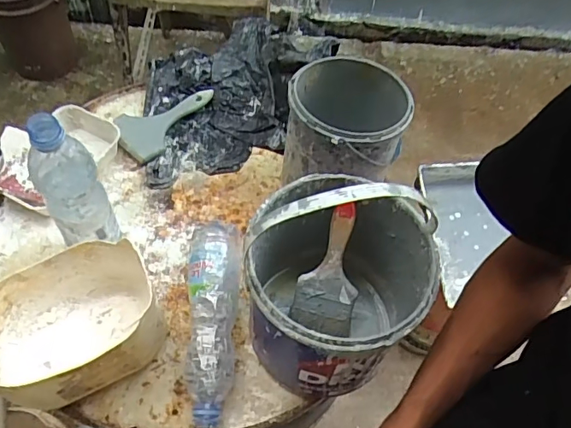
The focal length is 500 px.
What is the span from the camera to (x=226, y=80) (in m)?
0.858

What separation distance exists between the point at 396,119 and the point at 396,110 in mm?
19

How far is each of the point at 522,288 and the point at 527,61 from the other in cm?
239.9

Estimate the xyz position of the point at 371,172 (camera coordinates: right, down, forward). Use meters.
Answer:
(0.112, -0.053, 0.656)

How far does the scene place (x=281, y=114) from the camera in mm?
826

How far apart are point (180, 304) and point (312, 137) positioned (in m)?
0.269

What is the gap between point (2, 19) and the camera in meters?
1.863

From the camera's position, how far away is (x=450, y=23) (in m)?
2.654

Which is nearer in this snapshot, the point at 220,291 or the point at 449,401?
the point at 449,401

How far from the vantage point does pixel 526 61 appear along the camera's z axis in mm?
2481

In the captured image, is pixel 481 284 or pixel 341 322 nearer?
pixel 481 284

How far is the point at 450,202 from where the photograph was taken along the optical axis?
130.6 centimetres

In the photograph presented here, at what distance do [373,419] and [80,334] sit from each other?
3.527 ft

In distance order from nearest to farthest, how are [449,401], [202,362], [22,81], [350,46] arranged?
[449,401] < [202,362] < [22,81] < [350,46]

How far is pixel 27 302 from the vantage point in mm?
585

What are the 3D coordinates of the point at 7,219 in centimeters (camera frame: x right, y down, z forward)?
(-39.6, 0.7, 70.1)

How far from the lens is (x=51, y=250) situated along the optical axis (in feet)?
2.209

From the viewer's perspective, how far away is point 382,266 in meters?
0.607

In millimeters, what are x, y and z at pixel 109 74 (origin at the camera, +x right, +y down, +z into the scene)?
(-757, -599, 2149)

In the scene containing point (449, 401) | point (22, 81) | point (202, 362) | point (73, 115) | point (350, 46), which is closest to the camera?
point (449, 401)

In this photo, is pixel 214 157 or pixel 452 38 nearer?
pixel 214 157

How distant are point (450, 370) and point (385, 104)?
1.097 ft

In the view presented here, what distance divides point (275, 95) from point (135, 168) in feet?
0.836
